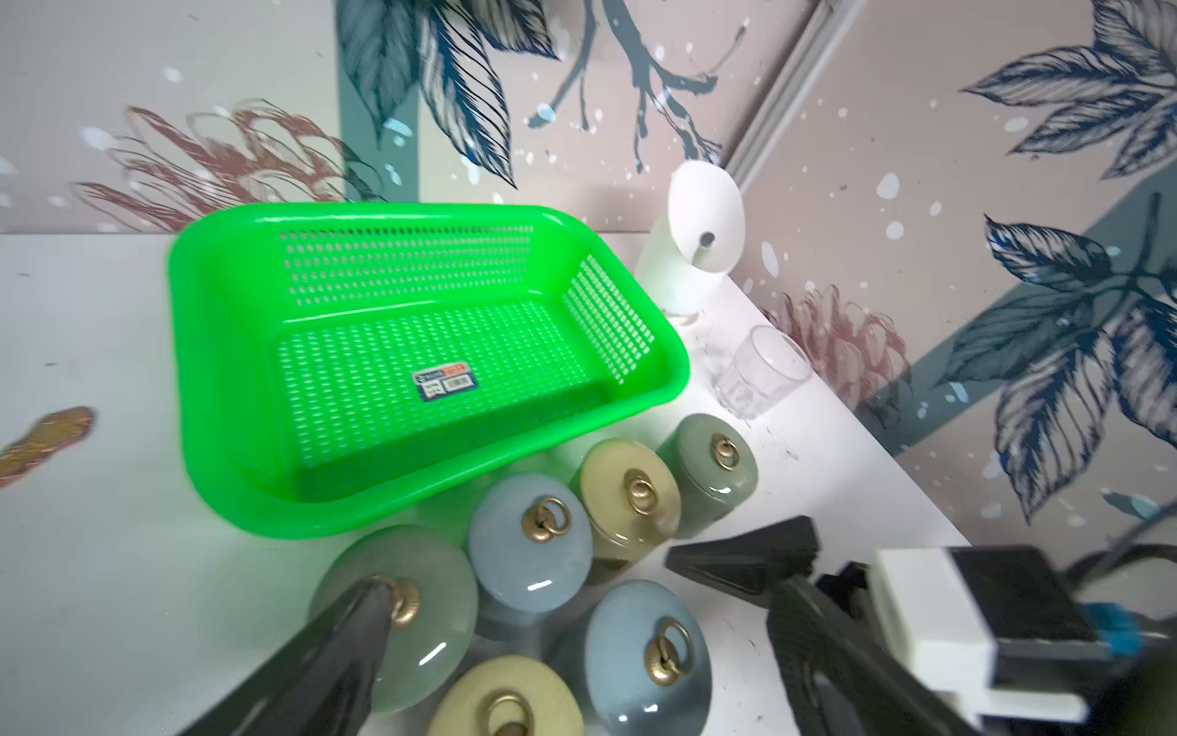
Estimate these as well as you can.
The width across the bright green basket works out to 0.376 m.
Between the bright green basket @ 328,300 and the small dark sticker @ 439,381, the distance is 0.126 m.
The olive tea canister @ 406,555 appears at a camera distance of 0.218 m.
